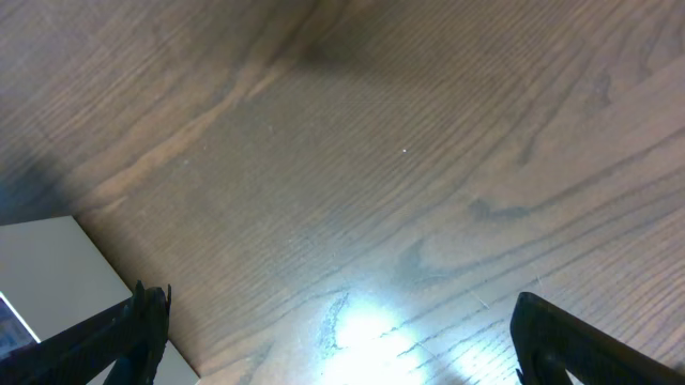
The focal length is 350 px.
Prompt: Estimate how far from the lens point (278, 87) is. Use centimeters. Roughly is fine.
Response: Approximately 29cm

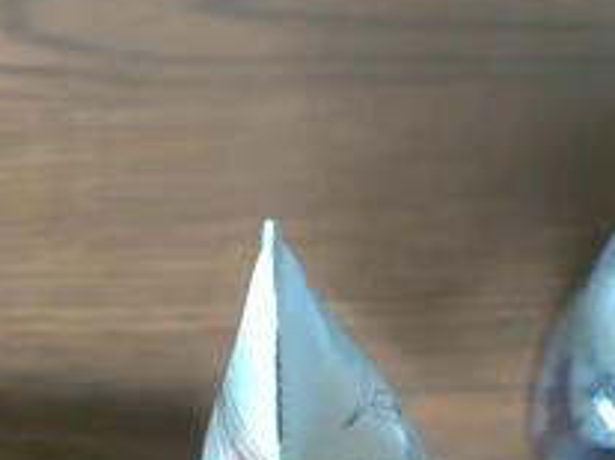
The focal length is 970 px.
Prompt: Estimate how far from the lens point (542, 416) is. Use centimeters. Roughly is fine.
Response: Approximately 36cm

